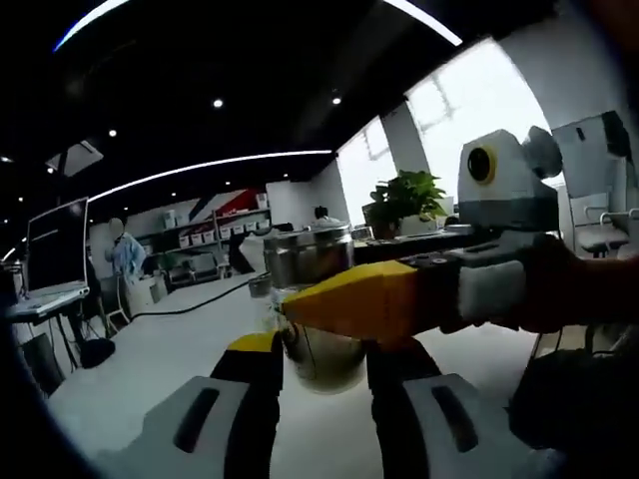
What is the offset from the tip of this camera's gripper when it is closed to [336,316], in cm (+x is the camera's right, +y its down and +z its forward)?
(0.6, -2.6, -6.1)

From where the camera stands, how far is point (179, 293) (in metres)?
0.771

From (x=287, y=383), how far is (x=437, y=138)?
2886 mm

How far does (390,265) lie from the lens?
66mm

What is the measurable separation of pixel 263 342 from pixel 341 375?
4.2 cm

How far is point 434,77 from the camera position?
1863 millimetres

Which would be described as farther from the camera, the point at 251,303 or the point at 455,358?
the point at 251,303

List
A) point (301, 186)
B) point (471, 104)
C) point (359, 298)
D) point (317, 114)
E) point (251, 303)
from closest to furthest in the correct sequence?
point (359, 298), point (251, 303), point (471, 104), point (317, 114), point (301, 186)

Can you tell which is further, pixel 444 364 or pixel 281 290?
pixel 444 364

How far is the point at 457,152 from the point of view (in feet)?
6.574

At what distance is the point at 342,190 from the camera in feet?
14.762

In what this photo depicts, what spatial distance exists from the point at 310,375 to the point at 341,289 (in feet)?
0.201

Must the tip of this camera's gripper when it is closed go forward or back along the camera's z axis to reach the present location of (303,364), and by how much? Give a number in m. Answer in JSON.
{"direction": "back", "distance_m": 0.035}

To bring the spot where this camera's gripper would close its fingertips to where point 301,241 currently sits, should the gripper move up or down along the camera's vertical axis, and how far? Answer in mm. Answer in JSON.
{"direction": "up", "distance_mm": 49}

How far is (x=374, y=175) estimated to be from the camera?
3491 millimetres

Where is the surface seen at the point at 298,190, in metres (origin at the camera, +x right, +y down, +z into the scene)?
(-0.778, -1.313, 5.495)

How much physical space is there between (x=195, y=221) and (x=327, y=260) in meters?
5.515

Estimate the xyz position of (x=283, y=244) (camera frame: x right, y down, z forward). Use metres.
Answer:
(-0.018, 0.002, 0.086)

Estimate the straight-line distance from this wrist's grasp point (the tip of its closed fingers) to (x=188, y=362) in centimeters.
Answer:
22.4

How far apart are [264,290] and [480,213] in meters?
0.241

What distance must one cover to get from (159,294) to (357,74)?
471.6cm

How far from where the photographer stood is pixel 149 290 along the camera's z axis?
7.884ft

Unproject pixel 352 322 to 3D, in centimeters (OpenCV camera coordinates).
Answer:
(0.8, 2.6, 6.2)

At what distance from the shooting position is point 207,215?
4625 mm

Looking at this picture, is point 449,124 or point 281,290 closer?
point 281,290

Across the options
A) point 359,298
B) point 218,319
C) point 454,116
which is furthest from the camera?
point 454,116

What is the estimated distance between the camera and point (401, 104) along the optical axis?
245.5cm
